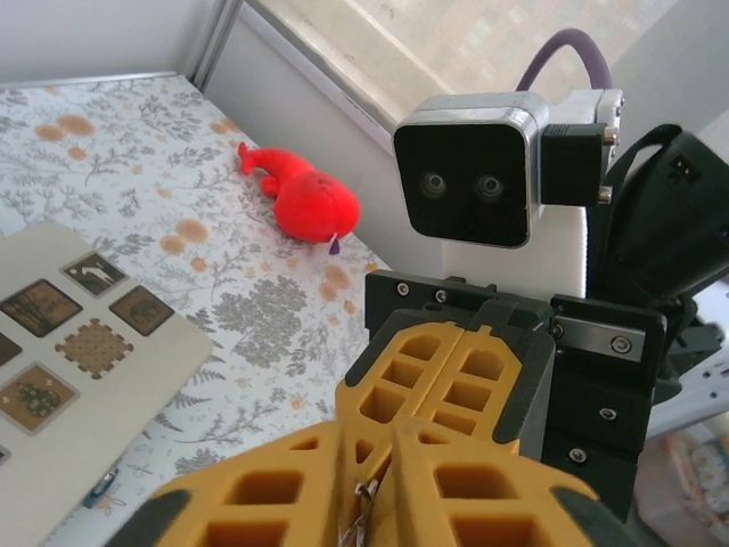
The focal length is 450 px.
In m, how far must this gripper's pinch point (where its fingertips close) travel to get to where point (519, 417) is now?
0.04

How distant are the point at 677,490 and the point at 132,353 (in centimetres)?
74.7

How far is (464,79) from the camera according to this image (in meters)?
0.74

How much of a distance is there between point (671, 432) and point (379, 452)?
45.0 centimetres

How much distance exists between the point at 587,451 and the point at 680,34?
0.74 metres

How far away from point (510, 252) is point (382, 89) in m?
0.71

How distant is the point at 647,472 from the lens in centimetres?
69.1

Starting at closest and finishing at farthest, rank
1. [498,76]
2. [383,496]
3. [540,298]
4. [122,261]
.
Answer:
[383,496] < [540,298] < [122,261] < [498,76]

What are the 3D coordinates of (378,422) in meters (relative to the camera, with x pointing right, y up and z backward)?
(0.005, -0.041, -0.122)

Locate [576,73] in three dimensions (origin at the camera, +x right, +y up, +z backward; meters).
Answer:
(0.335, 0.308, -0.685)

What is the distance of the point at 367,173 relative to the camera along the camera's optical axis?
2.816 feet

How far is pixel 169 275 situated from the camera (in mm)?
514

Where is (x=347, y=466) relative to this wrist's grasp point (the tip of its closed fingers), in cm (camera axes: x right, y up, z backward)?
(-0.5, -0.9, -0.9)

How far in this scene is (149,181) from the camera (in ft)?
1.93

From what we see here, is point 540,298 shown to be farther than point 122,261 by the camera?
No

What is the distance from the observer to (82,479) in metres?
0.28

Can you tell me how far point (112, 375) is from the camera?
0.33 m

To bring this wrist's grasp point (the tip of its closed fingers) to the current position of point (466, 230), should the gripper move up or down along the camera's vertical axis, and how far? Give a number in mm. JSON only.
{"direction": "up", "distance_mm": 49}

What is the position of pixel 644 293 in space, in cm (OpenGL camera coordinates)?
(12.0, -0.8, -18.8)

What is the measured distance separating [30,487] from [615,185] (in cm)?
35.4

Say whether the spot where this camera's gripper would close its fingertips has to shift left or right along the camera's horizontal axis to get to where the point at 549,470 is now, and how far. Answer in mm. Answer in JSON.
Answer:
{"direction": "right", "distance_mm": 27}

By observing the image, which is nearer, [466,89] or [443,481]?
[443,481]

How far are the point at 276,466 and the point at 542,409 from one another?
77 mm

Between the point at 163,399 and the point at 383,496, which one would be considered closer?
the point at 383,496

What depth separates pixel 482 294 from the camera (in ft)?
0.50

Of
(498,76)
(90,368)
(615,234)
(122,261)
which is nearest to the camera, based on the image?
(615,234)

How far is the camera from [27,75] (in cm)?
59.4
